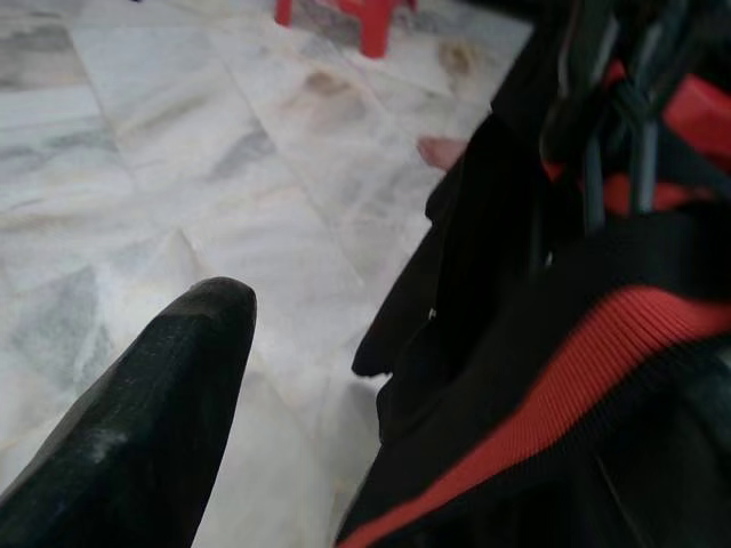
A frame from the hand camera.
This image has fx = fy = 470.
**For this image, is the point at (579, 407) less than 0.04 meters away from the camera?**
No

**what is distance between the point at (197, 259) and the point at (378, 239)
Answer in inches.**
14.0 inches

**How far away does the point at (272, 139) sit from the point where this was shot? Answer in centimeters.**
102.1 centimeters

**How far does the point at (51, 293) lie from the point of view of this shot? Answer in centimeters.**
77.2 centimeters

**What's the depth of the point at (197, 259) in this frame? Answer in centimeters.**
84.7 centimeters

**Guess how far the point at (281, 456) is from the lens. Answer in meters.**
0.711 meters

